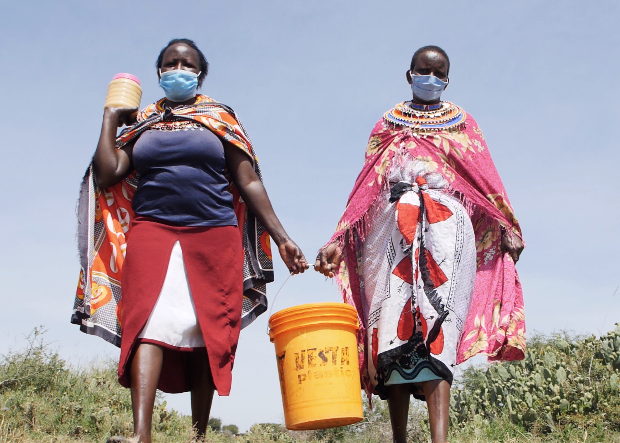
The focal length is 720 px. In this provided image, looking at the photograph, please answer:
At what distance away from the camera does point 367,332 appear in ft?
16.0

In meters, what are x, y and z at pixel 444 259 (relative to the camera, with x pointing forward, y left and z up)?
(4.62, -0.86, -0.24)

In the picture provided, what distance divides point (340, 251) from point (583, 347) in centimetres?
334

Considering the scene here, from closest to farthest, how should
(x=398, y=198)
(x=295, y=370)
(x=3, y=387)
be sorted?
1. (x=295, y=370)
2. (x=398, y=198)
3. (x=3, y=387)

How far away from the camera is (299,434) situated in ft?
21.5

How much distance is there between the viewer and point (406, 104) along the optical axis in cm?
536

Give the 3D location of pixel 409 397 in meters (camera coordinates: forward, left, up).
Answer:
(4.71, -0.65, -1.15)

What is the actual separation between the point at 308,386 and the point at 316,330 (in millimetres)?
322

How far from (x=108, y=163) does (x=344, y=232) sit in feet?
5.37

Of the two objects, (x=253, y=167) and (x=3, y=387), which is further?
(x=3, y=387)

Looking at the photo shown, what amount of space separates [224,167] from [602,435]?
10.4 feet

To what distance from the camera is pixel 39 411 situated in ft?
18.7

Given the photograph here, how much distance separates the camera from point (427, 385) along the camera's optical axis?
4.34m

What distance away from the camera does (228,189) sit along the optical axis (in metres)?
4.83

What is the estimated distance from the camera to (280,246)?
4.65 metres

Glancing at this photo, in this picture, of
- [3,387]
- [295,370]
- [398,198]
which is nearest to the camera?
[295,370]

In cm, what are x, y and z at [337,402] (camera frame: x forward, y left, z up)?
(409, -16, -103)

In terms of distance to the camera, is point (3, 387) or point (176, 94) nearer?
point (176, 94)

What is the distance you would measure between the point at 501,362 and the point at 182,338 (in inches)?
170

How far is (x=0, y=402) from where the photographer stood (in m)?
5.62

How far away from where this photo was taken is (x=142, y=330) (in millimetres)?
4066

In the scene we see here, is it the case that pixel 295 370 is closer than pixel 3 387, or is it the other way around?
pixel 295 370

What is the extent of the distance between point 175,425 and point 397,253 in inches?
102
